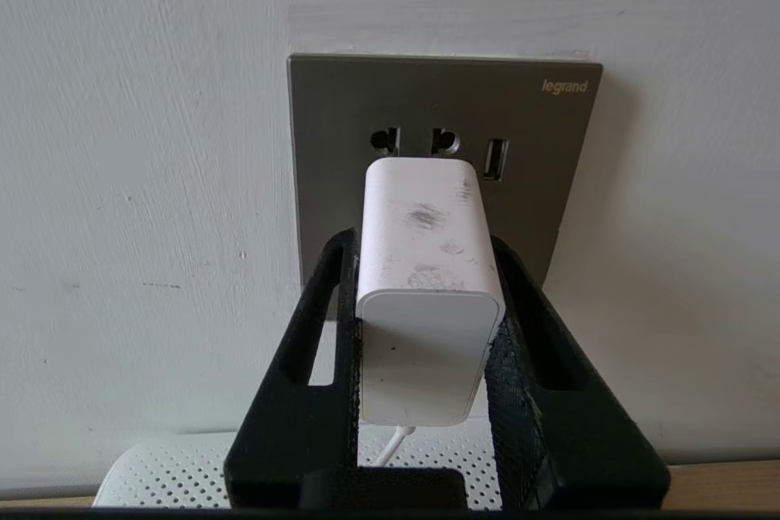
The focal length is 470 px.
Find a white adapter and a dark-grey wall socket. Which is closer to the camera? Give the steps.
White adapter: pixel (425, 288), depth: about 9.3 cm
Dark-grey wall socket: pixel (527, 144), depth: about 14.0 cm
Depths: 9.3 < 14.0
Answer: white adapter
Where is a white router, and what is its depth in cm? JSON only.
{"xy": [166, 477], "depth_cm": 19.5}
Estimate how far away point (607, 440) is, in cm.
7.0
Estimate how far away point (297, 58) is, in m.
0.124
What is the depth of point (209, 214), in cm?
15.3
